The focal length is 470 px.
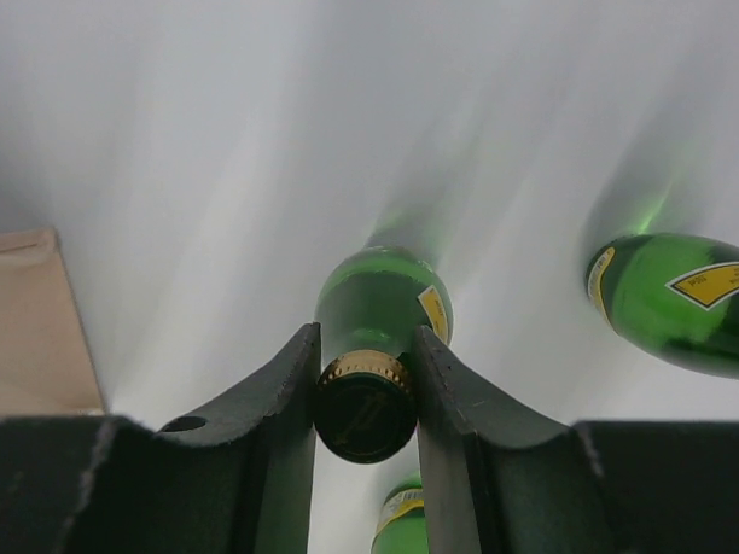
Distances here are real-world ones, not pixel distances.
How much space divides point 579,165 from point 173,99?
26.8 cm

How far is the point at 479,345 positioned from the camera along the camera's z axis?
327 mm

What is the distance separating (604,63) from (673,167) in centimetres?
8.0

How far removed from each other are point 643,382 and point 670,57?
213 millimetres

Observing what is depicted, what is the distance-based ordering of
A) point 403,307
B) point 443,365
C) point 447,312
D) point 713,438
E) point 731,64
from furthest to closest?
point 731,64, point 447,312, point 403,307, point 443,365, point 713,438

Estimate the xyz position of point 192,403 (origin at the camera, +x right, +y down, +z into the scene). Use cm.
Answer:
(-13.0, 9.3, 34.7)

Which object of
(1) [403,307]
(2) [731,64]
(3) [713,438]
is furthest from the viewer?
(2) [731,64]

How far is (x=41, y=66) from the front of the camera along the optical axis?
310 millimetres

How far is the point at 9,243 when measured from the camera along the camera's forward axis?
0.313 meters

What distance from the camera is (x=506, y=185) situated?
1.009 ft

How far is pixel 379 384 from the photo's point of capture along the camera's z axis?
0.380 ft

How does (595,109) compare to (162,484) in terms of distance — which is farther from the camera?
(595,109)

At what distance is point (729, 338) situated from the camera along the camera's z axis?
193 mm

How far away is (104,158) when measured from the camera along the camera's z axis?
1.044 feet

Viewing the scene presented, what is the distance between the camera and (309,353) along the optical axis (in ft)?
0.380

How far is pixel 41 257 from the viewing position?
0.319m

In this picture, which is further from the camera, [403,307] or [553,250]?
[553,250]

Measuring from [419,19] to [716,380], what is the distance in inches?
12.43

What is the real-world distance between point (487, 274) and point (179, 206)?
21.4 centimetres

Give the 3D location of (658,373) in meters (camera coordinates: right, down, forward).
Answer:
(0.201, 0.067, 0.325)

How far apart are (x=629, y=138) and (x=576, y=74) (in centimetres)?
5.3

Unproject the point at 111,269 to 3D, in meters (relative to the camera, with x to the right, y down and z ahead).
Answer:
(-0.182, -0.005, 0.332)

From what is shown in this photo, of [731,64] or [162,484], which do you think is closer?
[162,484]
